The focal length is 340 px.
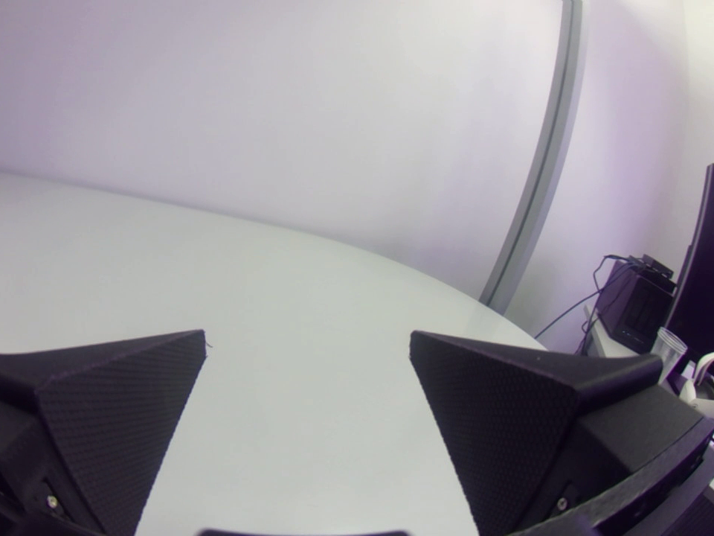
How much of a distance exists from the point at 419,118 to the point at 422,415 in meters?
0.625

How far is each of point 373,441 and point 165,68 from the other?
74.5 centimetres

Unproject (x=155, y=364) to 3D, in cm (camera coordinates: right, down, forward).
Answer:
(-5.0, 2.5, 7.3)

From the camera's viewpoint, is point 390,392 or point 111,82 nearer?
point 390,392

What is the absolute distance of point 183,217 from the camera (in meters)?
0.604

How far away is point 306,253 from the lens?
0.636 m

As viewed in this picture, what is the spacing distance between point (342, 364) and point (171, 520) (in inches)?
9.75

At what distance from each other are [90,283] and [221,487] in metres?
0.297

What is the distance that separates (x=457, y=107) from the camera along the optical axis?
720mm

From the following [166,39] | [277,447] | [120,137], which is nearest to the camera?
[277,447]

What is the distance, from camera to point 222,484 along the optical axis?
0.616ft

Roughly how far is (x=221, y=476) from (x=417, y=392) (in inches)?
9.04

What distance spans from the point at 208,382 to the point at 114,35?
0.738m

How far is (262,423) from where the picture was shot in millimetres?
255

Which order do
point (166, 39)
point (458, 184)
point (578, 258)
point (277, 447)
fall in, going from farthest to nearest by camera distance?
point (578, 258)
point (458, 184)
point (166, 39)
point (277, 447)

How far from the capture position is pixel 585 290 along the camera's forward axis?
3.779 feet

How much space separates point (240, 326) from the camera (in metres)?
0.365

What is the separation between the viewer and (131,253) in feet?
1.362

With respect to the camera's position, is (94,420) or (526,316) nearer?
(94,420)

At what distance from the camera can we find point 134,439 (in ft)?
0.197

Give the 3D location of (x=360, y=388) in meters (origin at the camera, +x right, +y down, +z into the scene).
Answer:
(0.006, 0.124, 0.339)

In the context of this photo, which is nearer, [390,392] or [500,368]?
[500,368]

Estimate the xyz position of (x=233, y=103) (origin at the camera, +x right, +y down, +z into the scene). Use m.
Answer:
(-0.247, -0.340, 0.608)
